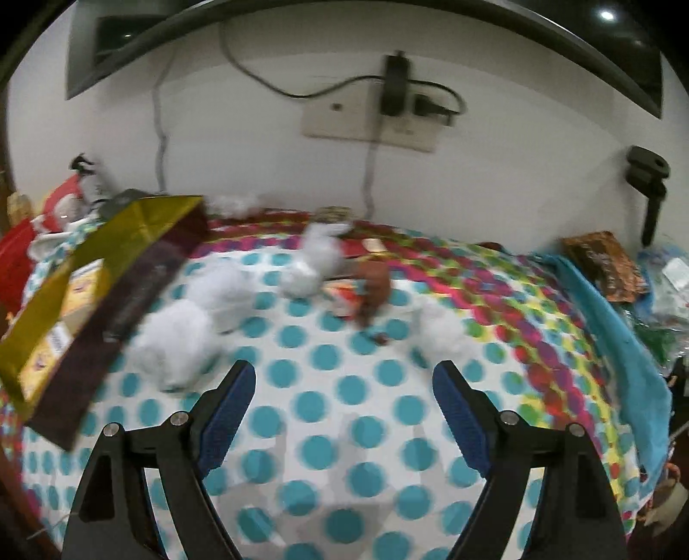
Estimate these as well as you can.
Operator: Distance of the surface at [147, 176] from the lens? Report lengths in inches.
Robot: 15.6in
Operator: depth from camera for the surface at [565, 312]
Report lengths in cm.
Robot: 26.0cm
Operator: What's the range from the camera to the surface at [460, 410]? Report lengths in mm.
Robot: 80mm
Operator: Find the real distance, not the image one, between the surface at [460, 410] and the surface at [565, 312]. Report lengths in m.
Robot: 0.311m
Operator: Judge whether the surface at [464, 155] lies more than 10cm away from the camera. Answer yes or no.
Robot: yes
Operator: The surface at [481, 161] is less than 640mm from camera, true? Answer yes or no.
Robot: yes
